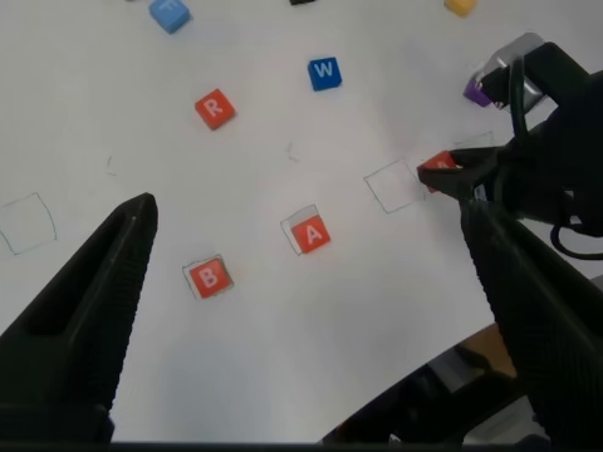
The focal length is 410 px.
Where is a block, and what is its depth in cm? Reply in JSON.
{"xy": [323, 68], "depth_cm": 43.9}
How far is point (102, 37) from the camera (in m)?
0.42
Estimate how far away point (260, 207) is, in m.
0.42
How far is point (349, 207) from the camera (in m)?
0.44
